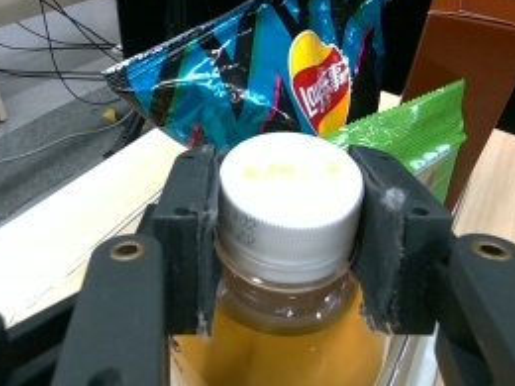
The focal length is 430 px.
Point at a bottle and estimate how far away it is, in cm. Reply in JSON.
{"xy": [292, 337], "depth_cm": 8.7}
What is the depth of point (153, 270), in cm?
6.4
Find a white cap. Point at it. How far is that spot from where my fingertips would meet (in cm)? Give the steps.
Where the fingertips would meet: at (285, 156), depth ≈ 11.2 cm
White cap: at (292, 183), depth ≈ 8.8 cm
Ahead = object depth − fingertip depth = 8.8 − 11.2 = -2.4 cm
Right of the fingertips ≈ -0.1 cm
Down from the fingertips ≈ 0.5 cm
Straight-line distance = √(ahead² + right² + down²) = √((-2.4)² + (-0.1)² + 0.5²) = 2.5 cm
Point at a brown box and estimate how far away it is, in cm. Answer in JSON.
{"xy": [480, 36], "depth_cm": 20.0}
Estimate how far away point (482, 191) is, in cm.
39.7
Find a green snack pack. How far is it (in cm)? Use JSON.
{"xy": [414, 131], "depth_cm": 20.1}
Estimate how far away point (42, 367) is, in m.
0.062
